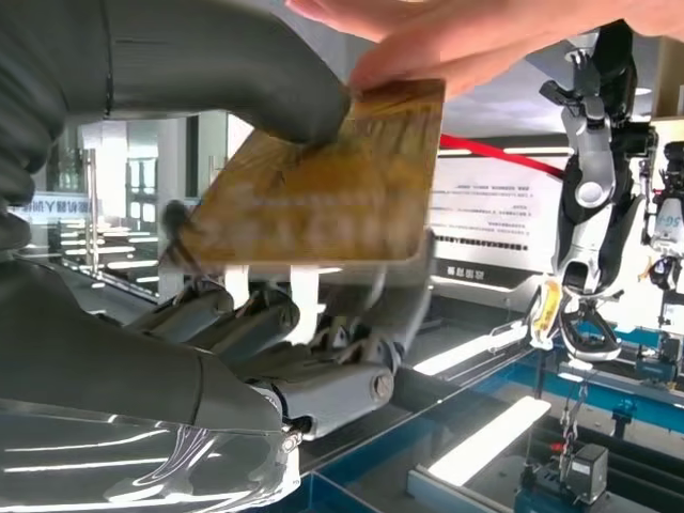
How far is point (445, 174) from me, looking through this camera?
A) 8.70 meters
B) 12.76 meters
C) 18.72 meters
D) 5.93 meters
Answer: A)
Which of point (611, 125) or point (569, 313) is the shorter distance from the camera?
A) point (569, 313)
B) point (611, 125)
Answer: B)
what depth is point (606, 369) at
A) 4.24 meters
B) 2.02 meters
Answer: A)
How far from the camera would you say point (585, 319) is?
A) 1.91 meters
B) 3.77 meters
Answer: A)
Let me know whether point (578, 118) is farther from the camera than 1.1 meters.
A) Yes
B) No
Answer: A)
